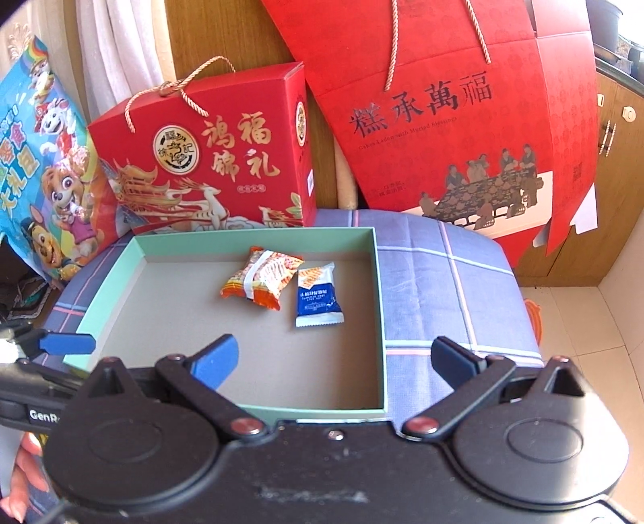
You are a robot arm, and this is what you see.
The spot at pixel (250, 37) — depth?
roughly 326 millimetres
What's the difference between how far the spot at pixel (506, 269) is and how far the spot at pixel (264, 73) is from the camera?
roughly 157 millimetres
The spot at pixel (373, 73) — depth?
roughly 341 millimetres
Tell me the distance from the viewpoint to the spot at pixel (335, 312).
roughly 339 millimetres
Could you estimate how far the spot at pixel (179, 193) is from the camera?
roughly 376 millimetres
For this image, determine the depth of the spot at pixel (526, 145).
roughly 390 millimetres
